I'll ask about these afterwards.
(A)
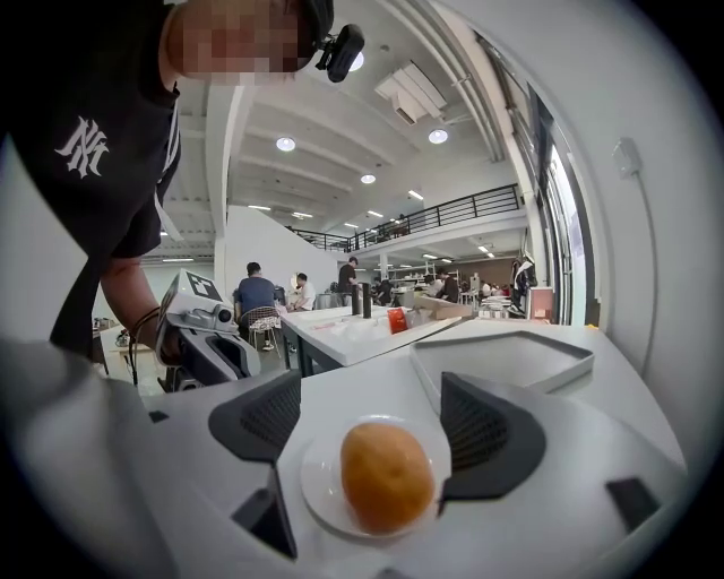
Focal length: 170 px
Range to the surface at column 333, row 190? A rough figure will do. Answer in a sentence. It's about 6.8 meters away.
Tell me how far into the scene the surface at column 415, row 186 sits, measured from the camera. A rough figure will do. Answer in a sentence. It's roughly 5.4 meters from the lens.
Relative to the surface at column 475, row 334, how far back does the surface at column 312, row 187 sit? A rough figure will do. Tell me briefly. Approximately 5.8 meters.
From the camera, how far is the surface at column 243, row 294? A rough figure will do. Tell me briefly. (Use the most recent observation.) Maybe 1.9 meters.
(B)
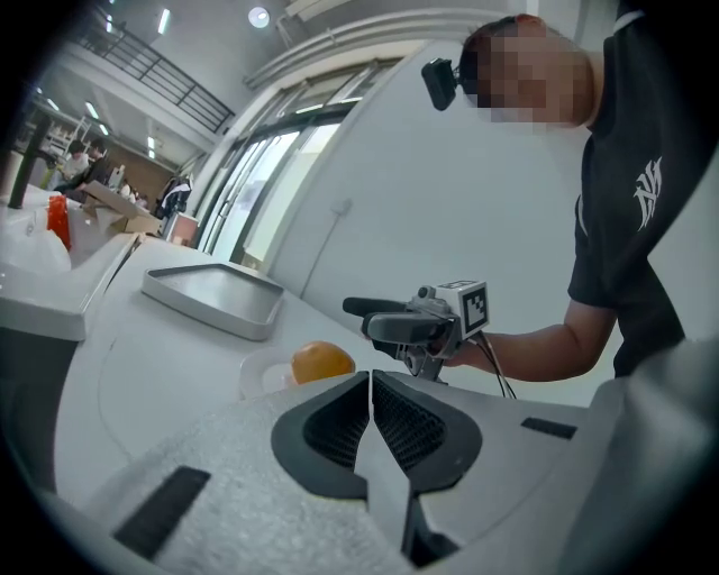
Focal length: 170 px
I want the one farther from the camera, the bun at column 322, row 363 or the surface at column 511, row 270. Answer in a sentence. The surface at column 511, row 270 is more distant.
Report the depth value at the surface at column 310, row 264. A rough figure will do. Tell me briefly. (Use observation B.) 0.9 meters.
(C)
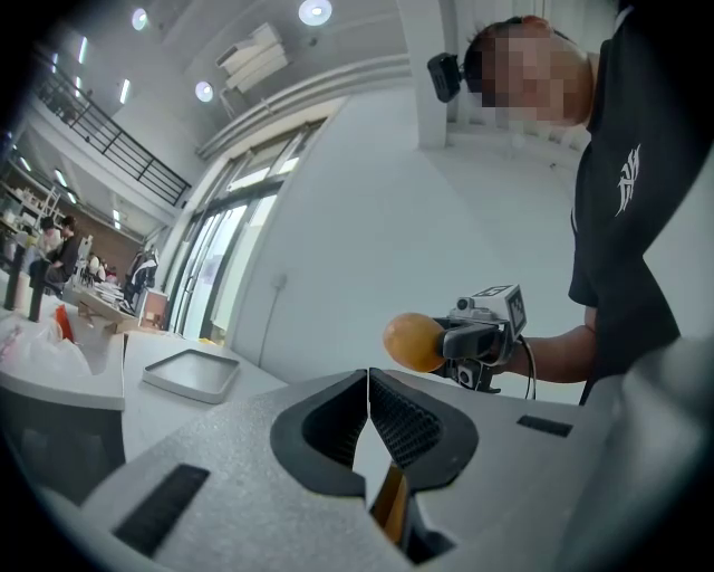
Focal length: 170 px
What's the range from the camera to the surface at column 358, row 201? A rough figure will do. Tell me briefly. 1.1 meters, roughly.
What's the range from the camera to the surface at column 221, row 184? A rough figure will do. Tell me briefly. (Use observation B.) Around 2.1 meters.
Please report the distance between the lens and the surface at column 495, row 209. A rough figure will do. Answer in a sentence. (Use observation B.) It's roughly 0.6 meters from the lens.
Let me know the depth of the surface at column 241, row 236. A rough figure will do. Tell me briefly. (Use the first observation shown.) Depth: 4.1 meters.
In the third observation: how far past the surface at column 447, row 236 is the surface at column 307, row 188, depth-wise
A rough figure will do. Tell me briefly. Estimated 0.4 meters.
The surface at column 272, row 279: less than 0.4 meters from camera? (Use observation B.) no
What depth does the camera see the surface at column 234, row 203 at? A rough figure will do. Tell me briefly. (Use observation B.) About 1.8 meters.
